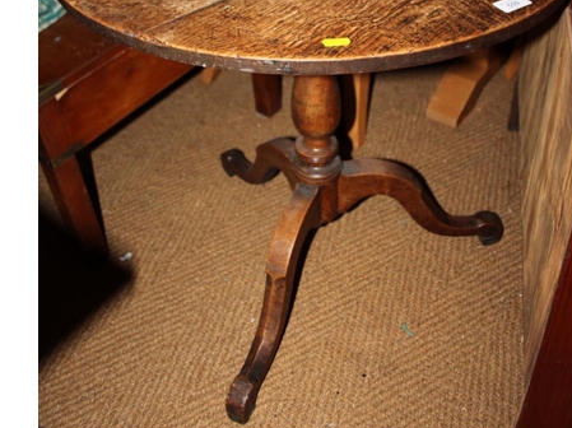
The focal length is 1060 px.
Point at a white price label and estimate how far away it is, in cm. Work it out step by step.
Position in the image: (512, 3)
Edges: (493, 5), (530, 0)
Apparent span = √((530 - 493)² + (5 - 0)²) = 37 px
Real span ≈ 4.8 cm
Distance from the camera = focal length × real span / apparent span = 1060 × 4.8 / 37 = 137.5 cm
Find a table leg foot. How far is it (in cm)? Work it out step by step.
Position in the image: (274, 298)
Edges: (238, 420), (310, 186)
Apparent span = √((310 - 238)² + (420 - 186)²) = 245 px
Real span ≈ 38.2 cm
Distance from the camera = focal length × real span / apparent span = 1060 × 38.2 / 245 = 165.3 cm
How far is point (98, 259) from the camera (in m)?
1.86
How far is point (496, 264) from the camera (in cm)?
184.5
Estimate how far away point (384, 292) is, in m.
1.80
